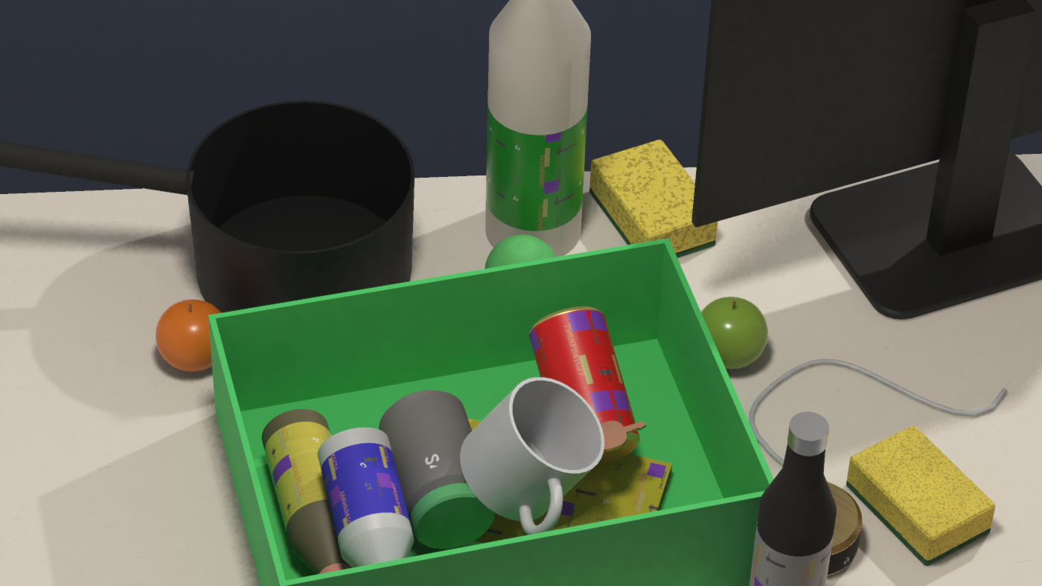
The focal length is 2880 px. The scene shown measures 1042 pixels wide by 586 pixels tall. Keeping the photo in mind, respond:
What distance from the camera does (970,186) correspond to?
8.441 ft

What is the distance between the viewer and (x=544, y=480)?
227.1 centimetres

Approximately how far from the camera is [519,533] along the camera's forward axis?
236.5 centimetres

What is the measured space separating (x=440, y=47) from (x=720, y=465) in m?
0.71

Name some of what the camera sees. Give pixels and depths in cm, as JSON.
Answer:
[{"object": "key", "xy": [618, 433], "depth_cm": 235.4}]

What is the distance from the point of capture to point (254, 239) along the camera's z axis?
2.62 meters

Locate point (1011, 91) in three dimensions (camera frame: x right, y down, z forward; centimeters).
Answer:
(42.8, -17.5, 250.8)

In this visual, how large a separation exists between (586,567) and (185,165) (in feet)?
3.04

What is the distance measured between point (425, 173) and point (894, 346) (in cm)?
68.9

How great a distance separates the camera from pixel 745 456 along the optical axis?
7.637ft

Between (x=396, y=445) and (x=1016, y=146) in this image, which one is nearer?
(x=396, y=445)

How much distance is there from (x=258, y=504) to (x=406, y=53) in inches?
32.02

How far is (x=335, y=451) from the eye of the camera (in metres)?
2.30

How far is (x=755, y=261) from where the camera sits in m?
2.63

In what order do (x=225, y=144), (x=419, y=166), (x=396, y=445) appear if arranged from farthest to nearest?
(x=419, y=166), (x=225, y=144), (x=396, y=445)

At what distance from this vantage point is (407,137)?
3.02 meters

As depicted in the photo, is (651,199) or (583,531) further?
(651,199)

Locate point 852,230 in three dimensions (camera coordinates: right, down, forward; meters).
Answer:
(0.305, -0.058, 2.644)
